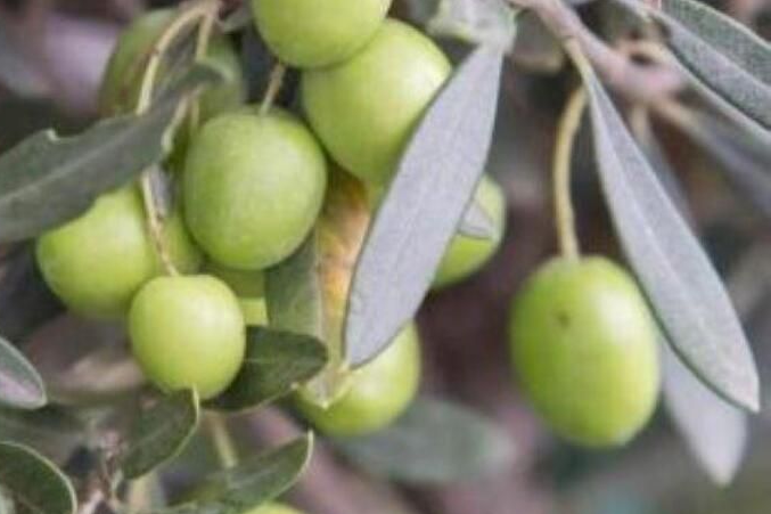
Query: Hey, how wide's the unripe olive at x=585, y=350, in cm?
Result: 1.8 cm
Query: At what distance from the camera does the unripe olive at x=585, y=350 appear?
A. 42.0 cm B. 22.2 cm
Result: A.
